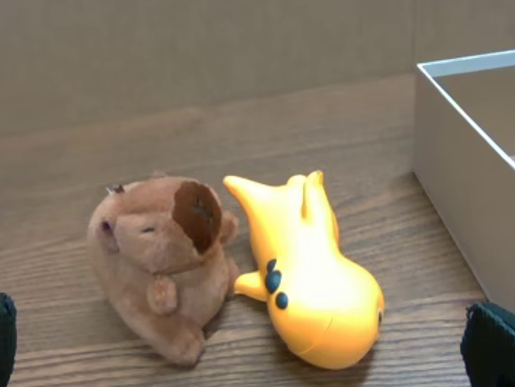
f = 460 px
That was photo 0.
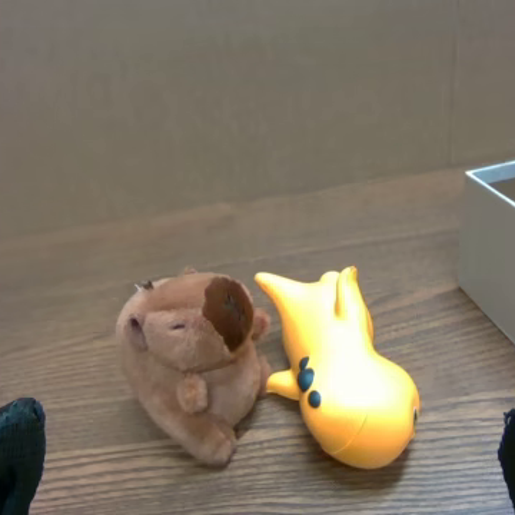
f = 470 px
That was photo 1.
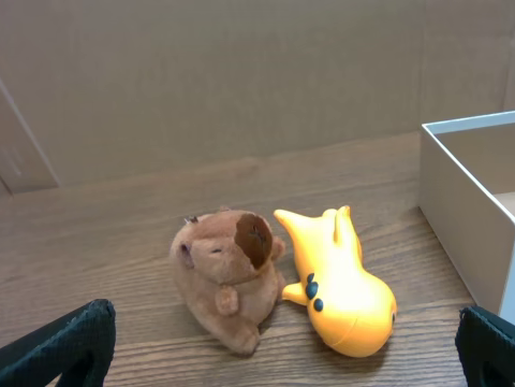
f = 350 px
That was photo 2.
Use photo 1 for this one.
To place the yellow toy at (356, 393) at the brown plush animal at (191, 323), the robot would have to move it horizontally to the left in the image.
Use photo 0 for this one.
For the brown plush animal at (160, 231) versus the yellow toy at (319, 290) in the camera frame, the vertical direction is up.
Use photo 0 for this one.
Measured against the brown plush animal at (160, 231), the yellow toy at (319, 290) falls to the right in the image.
